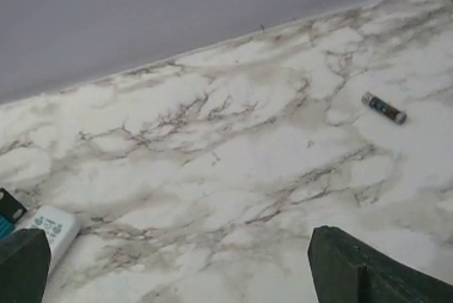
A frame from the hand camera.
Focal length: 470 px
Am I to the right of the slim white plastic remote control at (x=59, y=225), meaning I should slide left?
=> Yes
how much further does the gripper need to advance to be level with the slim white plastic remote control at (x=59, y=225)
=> About 16 cm.
